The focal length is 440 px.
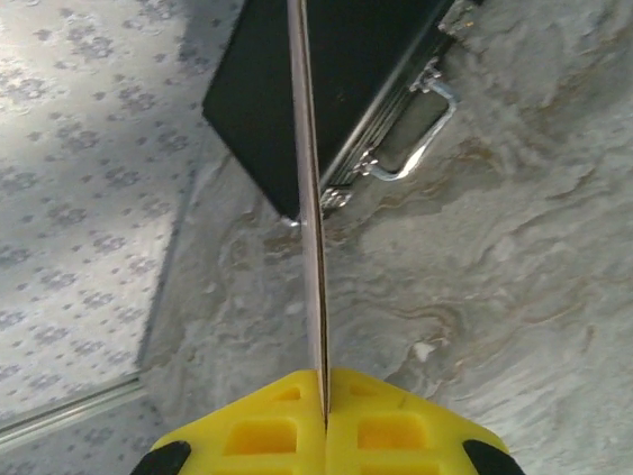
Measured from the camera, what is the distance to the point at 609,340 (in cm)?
32.7

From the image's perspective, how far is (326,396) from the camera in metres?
0.07

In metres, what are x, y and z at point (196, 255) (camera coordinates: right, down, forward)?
(-0.188, 0.028, 0.689)

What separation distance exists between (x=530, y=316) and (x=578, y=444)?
0.11 metres

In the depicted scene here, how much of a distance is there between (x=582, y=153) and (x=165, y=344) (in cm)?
71.2

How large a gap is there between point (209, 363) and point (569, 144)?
588 mm

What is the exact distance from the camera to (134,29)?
1.651ft

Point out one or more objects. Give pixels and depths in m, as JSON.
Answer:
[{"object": "sheet", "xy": [324, 410], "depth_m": 0.074}]

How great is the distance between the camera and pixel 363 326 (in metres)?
0.48

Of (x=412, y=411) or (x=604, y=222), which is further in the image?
(x=604, y=222)

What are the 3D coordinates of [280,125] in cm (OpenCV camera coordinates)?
(-3.6, -11.3, 43.8)

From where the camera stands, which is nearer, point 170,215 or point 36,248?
point 36,248

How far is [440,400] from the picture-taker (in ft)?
1.42

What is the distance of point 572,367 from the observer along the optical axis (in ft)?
1.14

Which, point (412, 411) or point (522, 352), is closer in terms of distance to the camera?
point (412, 411)

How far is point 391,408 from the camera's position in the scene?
7.4 centimetres

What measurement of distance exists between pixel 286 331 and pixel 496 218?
31.0cm

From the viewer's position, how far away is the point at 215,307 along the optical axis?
26.41 inches
